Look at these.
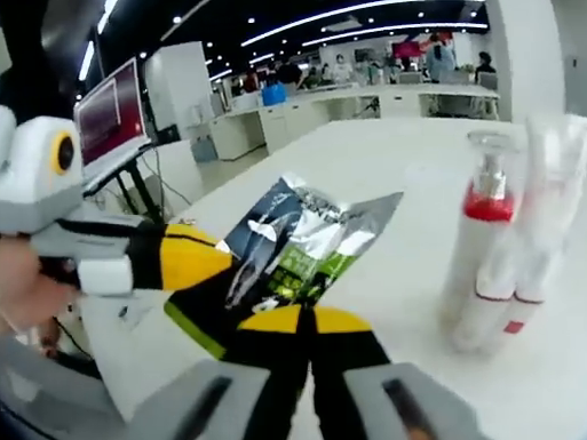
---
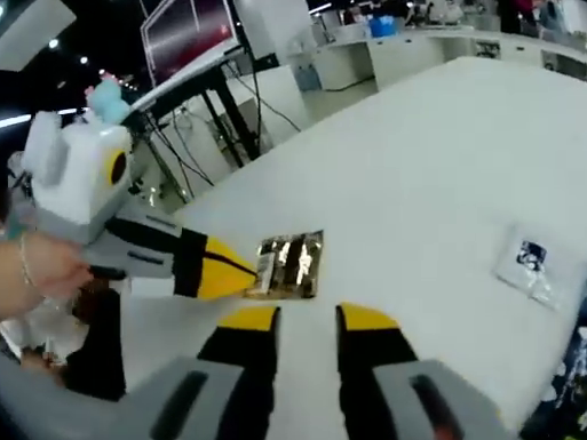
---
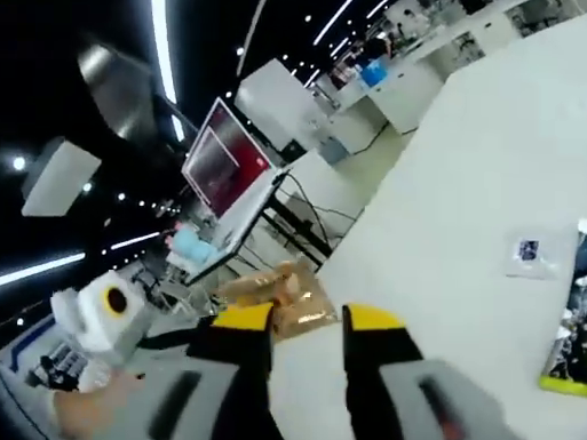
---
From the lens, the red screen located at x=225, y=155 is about 24.1 inches away.
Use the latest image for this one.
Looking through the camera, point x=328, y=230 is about 82.1 inches away.
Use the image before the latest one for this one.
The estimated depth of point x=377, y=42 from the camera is 80.0 inches.
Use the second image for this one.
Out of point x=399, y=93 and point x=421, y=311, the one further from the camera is point x=399, y=93.
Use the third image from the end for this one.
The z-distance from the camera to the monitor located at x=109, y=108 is 19.1 inches.
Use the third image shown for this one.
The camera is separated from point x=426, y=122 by 23.0 inches.
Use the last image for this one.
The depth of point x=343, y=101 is 125.6 inches.
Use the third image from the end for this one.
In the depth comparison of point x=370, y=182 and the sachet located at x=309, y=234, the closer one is the sachet located at x=309, y=234.
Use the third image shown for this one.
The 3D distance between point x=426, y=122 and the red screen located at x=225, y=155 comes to 23.0 inches.
